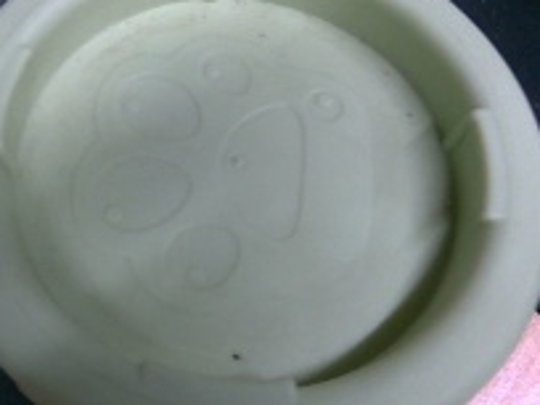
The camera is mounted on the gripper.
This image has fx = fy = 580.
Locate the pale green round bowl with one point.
<242, 197>

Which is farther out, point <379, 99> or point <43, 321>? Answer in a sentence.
My answer is point <379, 99>.

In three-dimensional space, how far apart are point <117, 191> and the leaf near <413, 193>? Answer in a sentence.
I can't see the leaf here.

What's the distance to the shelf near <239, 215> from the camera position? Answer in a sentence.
I don't see the shelf anywhere in the frame.

